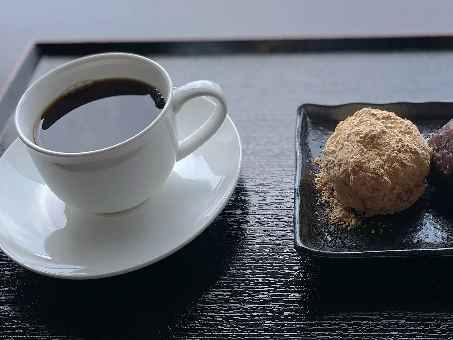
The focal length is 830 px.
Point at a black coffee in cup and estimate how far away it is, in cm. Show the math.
Location: (97, 114)
Opposite edges: (34, 134), (161, 95)
Span in the image = √((161 − 34)² + (134 − 95)²) = 133 px
True span ≈ 6.9 cm
Distance from the camera = focal length × true span / span in the image = 830 × 6.9 / 133 = 43.1 cm
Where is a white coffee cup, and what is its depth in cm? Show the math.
Location: (126, 157)
Opposite edges: (30, 155), (227, 109)
Span in the image = √((227 − 30)² + (155 − 109)²) = 202 px
True span ≈ 10.1 cm
Distance from the camera = focal length × true span / span in the image = 830 × 10.1 / 202 = 41.5 cm
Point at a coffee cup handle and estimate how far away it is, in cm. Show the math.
Location: (210, 123)
Opposite edges: (191, 153), (205, 81)
Span in the image = √((205 − 191)² + (153 − 81)²) = 73 px
True span ≈ 3.9 cm
Distance from the camera = focal length × true span / span in the image = 830 × 3.9 / 73 = 44.3 cm
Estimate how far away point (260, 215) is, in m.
0.453
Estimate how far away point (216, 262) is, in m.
0.426
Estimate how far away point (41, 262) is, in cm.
40.4
